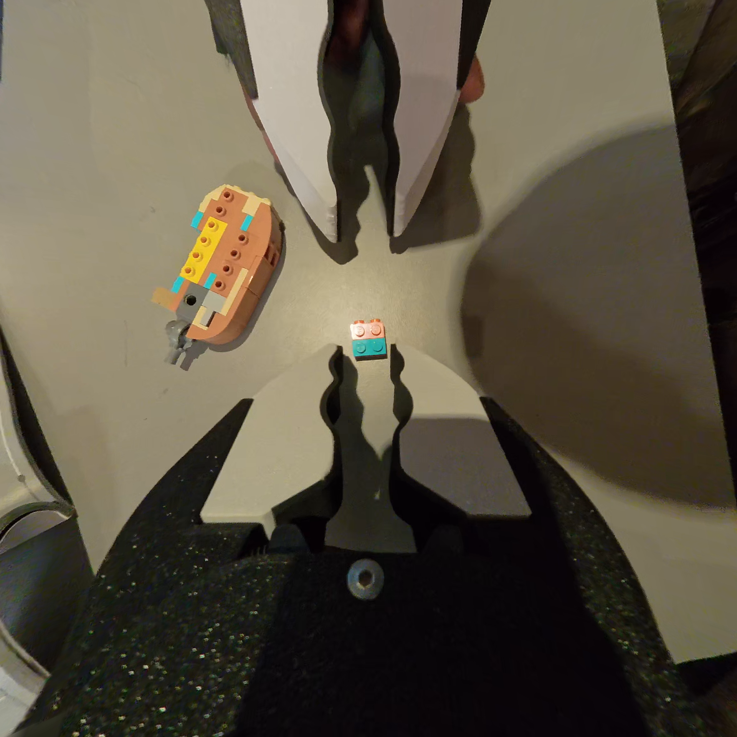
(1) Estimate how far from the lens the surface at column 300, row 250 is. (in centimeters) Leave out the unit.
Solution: 16.3
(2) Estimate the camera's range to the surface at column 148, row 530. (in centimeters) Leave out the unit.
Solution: 6.1
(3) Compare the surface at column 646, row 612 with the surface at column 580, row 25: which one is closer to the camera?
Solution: surface at column 646, row 612
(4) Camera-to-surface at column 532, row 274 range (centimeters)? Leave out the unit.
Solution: 15.7
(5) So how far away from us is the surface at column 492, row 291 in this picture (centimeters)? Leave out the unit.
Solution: 15.7
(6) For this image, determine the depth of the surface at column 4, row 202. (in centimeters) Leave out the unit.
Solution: 17.1
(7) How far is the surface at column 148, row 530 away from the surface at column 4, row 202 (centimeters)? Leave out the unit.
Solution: 23.0
